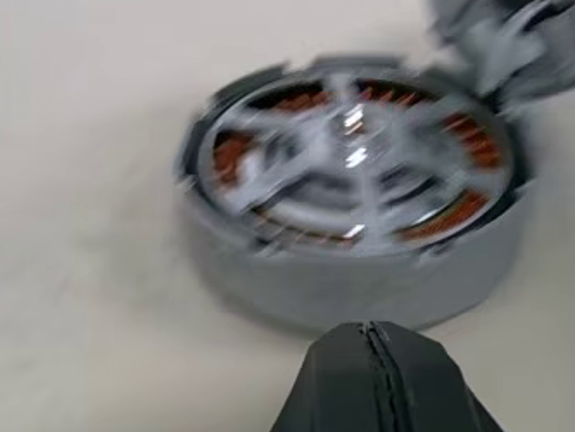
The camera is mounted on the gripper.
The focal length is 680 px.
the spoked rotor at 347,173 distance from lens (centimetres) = 16
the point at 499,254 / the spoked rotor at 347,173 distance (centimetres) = 4
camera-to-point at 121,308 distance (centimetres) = 17
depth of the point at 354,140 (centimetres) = 17
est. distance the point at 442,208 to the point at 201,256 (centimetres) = 6
